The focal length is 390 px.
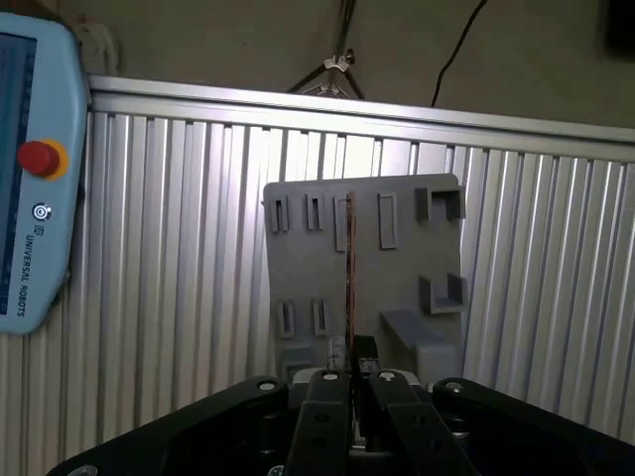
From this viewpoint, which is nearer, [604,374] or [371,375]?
[371,375]

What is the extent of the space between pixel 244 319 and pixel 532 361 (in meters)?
0.33

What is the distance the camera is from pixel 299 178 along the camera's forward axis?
0.41m

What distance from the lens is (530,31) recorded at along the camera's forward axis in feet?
3.94

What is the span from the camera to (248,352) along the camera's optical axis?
42.8cm

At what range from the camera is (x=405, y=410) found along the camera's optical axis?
9.2 cm

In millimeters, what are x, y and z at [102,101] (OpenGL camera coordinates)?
(-221, 144, -398)

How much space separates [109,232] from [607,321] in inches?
22.15

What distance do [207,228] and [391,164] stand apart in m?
0.21

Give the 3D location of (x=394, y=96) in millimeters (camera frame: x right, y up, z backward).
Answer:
(233, 444, -1192)

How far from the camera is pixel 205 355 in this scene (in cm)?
42.4

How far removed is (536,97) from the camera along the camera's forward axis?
1215 mm

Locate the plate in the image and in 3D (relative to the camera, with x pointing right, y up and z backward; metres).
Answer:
(407, 269), at (0.096, -0.029, -0.421)

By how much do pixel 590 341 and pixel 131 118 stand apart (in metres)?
0.56

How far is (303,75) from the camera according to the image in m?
1.16

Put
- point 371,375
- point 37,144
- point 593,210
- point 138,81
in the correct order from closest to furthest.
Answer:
point 371,375, point 37,144, point 138,81, point 593,210

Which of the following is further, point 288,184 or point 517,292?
point 517,292

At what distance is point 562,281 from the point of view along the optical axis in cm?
43.8
